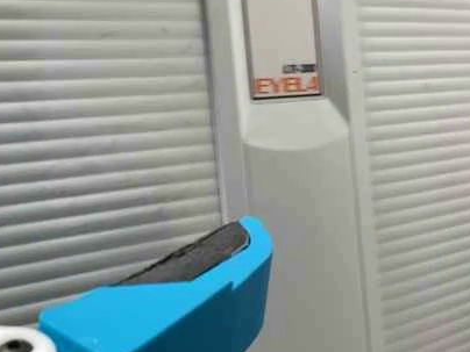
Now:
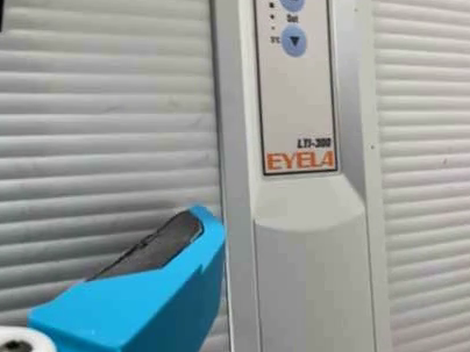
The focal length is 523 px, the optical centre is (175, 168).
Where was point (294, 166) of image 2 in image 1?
[281, 91]
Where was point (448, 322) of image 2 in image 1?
[430, 237]
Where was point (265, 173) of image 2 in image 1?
[253, 97]
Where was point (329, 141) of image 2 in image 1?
[314, 66]
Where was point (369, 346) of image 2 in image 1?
[356, 259]
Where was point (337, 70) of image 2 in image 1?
out of view
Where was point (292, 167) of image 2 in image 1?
[279, 92]
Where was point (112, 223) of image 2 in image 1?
[110, 145]
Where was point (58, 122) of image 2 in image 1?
[54, 48]
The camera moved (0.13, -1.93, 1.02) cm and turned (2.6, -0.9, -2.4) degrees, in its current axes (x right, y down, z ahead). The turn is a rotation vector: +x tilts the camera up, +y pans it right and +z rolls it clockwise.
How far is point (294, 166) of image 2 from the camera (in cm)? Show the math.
Match in image 1: (281, 91)
Lens distortion: small
With the camera's turn undone = (281, 91) rotated by (-2.6, 0.9, 2.4) degrees = (292, 120)
Shift in y = 120 − 166 = -46 px
Pixels from centre = 120 − 168 = -48 px
Depth = (focal length × move down − pixels from centre × move ahead) / shift = (523 × (-1.93) − (-48) × 1.02) / (-46) = (-1009.39 − (-48.96)) / (-46) = -960.43 / (-46) = 20.9 cm
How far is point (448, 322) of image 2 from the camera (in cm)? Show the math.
Match in image 1: (430, 237)
Lens distortion: small
With the camera's turn undone = (430, 237) rotated by (-2.6, 0.9, 2.4) degrees = (439, 273)
Shift in y = 273 − 322 = -49 px
Pixels from centre = 273 − 168 = 105 px
Depth = (focal length × move down − pixels from centre × move ahead) / shift = (523 × (-1.93) − 105 × 1.02) / (-49) = (-1009.39 − 107.1) / (-49) = -1116.49 / (-49) = 22.8 cm
